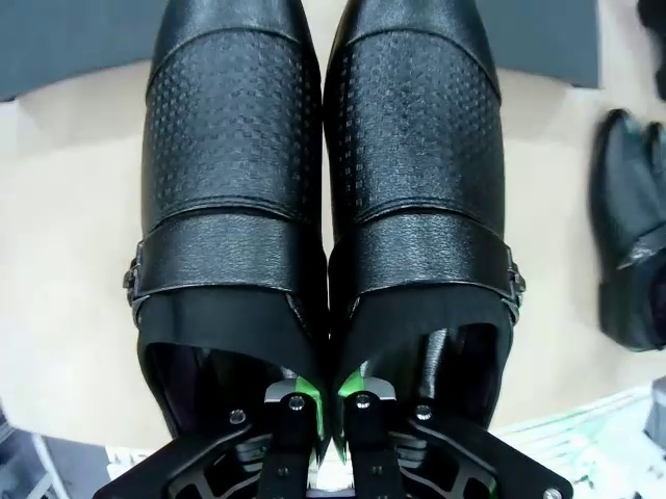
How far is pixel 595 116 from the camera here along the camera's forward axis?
0.345 meters

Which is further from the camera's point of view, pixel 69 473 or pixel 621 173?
pixel 69 473

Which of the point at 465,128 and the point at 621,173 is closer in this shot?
the point at 465,128

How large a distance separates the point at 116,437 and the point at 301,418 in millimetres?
383

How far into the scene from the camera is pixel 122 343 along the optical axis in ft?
1.107

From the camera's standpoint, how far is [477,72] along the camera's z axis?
0.125 meters

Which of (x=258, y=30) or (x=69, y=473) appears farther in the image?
(x=69, y=473)

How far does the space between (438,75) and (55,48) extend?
0.321 m

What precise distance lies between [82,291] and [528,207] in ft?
1.529

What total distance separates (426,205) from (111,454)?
2.178 feet

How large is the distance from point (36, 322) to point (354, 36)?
42.5 cm

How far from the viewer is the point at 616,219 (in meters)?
0.325

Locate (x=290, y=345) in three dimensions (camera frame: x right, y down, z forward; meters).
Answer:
(-0.012, 0.026, 0.106)

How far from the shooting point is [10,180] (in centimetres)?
30.5

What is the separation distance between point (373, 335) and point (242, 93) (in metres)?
0.090

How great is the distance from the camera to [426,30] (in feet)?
0.394

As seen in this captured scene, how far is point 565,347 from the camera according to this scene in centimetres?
37.7

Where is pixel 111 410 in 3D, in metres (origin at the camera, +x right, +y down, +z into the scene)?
(-0.245, 0.172, 0.345)

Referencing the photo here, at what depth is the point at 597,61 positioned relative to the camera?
0.884 ft

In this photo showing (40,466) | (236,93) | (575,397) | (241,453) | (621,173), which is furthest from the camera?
(40,466)

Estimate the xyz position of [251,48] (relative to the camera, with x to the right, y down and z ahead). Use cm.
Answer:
(-2.9, -7.5, 12.1)

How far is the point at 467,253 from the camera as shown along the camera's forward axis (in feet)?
0.362

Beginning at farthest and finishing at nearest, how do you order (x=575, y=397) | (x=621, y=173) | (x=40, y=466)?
(x=40, y=466)
(x=575, y=397)
(x=621, y=173)
